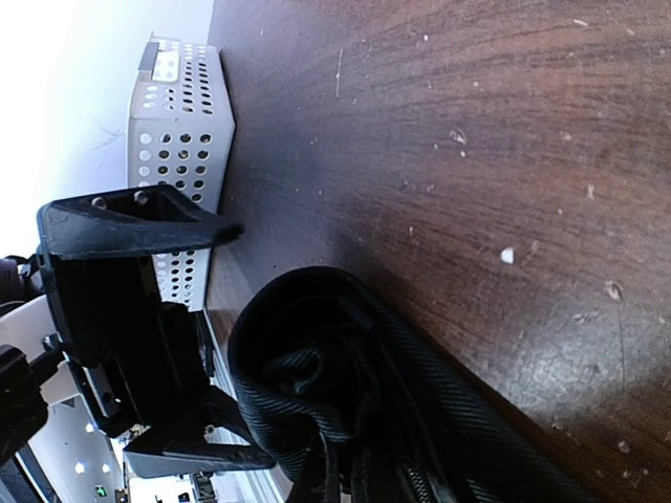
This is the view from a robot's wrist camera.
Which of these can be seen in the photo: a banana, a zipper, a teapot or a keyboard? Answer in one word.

Zipper

The white perforated basket at (184, 116) and the spot at (336, 378): distance? (in cm) Round it. Digits only.

22

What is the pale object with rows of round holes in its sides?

It is a white plastic basket.

From where the camera stands, is the point at (492, 68) or the point at (187, 145) closer?

point at (492, 68)

I need to know if the white perforated basket at (184, 116) is closer than 30 centimeters to the camera. Return a boolean.

True

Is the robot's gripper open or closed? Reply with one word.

Open

